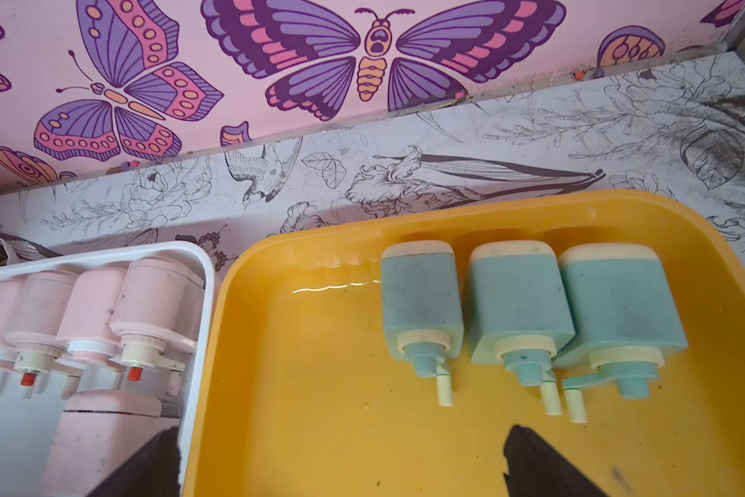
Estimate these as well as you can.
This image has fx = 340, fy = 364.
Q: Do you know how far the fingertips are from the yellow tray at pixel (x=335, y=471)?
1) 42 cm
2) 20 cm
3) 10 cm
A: 2
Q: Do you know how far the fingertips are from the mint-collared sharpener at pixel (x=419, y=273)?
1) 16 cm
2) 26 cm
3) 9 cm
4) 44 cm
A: 1
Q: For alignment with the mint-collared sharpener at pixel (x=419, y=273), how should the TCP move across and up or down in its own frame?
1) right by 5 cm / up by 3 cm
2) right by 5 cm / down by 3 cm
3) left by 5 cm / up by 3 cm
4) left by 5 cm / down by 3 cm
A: 2
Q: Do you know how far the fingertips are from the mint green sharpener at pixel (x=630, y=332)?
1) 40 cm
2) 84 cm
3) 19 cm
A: 3
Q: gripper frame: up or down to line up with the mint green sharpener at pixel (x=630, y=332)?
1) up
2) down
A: 2
